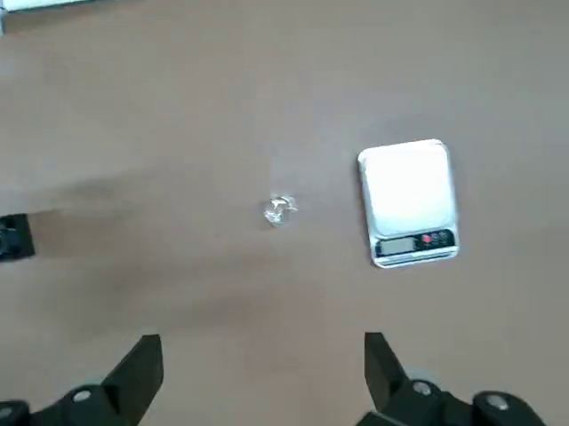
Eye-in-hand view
### With axes x right, y down, z forward, give the vector in m that goes from the camera to the cup.
[-0.012, -0.007, 0.595]

